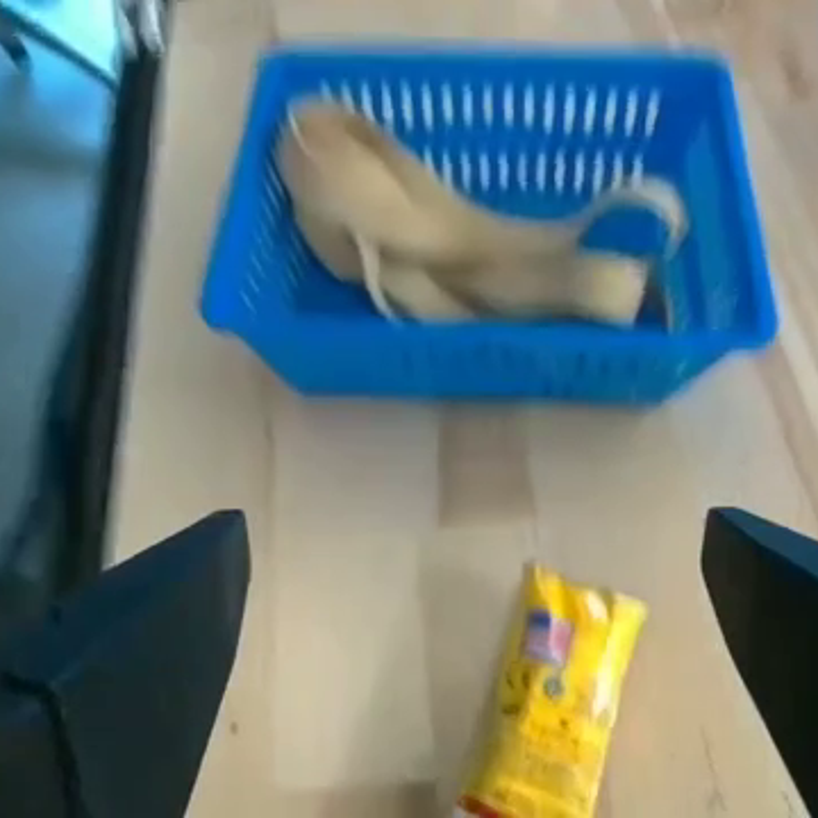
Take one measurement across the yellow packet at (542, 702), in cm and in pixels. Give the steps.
Actual size ≈ 3.2 cm
Endpoints: (490, 687), (615, 723)
Size in the image = √((615 - 490)² + (723 - 687)²) = 130 px
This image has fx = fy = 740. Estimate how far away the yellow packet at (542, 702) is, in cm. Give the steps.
Distance from the camera = focal length × actual size / size in the image = 740 × 3.2 / 130 = 18.2 cm
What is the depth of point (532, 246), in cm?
24.5
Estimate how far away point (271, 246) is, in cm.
23.6
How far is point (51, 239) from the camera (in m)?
1.258
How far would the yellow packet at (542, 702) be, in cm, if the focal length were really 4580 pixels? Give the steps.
Distance from the camera = focal length × actual size / size in the image = 4580 × 3.2 / 130 = 112.7 cm
